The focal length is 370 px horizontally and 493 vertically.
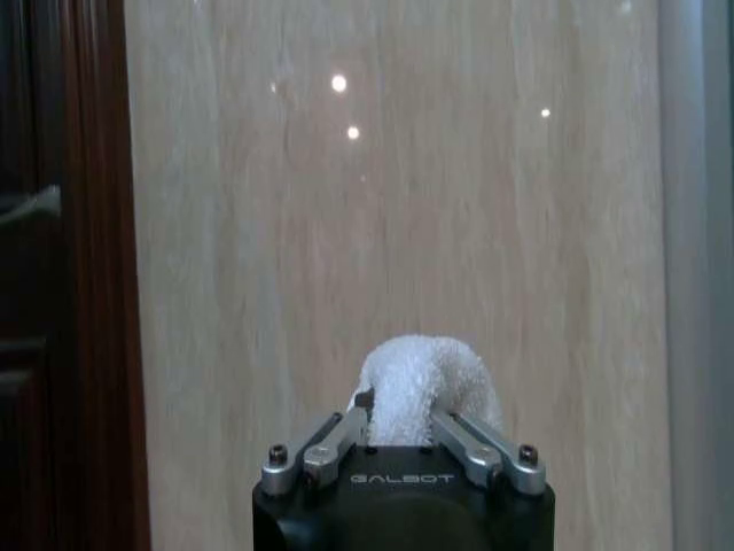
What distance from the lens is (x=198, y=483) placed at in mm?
325

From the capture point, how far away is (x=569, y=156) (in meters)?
0.30

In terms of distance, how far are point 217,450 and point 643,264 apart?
0.38 metres

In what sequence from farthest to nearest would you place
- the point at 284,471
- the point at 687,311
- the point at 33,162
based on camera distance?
the point at 33,162
the point at 687,311
the point at 284,471

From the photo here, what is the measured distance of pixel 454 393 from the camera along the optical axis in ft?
0.57

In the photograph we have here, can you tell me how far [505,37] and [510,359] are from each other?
0.20 m

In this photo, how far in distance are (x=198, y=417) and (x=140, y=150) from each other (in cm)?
18.8

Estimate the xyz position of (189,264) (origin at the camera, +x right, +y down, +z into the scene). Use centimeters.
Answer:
(-16.2, -1.0, 32.9)

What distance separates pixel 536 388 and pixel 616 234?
11.3 centimetres

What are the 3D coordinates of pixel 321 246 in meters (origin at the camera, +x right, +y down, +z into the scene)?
(-0.044, -0.022, 0.320)

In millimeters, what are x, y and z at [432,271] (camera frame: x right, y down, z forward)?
(50, -5, 312)

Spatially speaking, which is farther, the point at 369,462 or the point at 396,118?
the point at 396,118

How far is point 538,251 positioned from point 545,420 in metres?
0.10

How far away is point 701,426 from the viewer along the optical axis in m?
0.27

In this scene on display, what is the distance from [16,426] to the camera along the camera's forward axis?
43.2cm

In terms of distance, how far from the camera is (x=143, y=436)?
13.55 inches

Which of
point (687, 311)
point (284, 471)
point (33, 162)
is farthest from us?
point (33, 162)

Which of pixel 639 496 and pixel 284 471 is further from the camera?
pixel 639 496

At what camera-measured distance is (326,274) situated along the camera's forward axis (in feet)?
1.04

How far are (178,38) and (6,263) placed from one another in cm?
31.1

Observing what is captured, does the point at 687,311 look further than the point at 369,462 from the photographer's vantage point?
Yes

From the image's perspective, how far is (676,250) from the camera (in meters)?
0.28

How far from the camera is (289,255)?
322 mm
